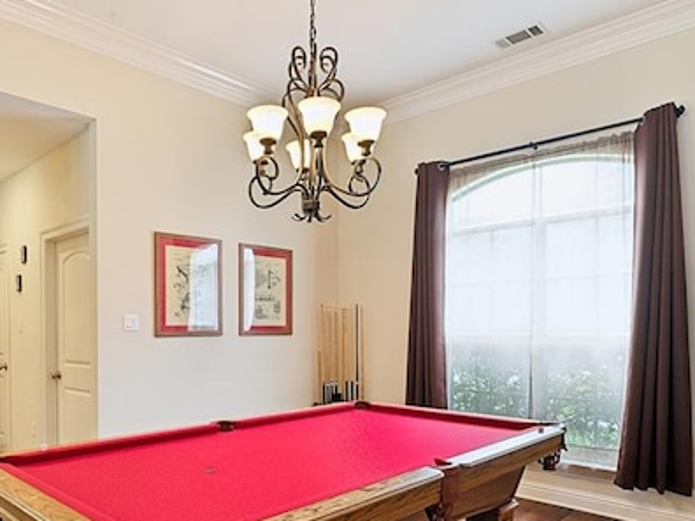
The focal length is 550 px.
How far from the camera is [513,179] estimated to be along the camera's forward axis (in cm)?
445

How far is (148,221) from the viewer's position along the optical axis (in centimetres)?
382

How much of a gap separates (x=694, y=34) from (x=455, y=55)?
141cm

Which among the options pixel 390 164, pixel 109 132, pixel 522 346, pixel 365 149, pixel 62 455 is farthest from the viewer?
pixel 390 164

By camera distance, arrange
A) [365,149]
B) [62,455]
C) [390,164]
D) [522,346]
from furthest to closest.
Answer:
[390,164], [522,346], [365,149], [62,455]

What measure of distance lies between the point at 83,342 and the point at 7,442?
73.7 inches

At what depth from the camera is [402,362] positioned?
4884mm

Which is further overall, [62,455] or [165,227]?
[165,227]

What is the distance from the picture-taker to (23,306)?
4.60 m

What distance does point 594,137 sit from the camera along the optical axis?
162 inches

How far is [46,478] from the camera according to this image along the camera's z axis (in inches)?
65.5

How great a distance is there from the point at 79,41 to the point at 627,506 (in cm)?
469

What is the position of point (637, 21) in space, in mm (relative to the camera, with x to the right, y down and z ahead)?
(1818, -1508, 3986)

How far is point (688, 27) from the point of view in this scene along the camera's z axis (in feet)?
12.7

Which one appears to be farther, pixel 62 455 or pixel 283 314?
pixel 283 314

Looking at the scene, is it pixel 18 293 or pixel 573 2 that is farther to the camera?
pixel 18 293

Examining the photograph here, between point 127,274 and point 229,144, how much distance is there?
142cm

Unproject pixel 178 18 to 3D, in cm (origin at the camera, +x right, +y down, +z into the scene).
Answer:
(-109, -154, 353)

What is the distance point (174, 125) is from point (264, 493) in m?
3.18

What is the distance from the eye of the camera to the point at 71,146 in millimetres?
3926

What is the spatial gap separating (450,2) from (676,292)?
7.25 ft

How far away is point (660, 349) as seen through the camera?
3593mm

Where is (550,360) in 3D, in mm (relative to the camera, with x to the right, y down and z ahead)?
(1418, 729, 4152)
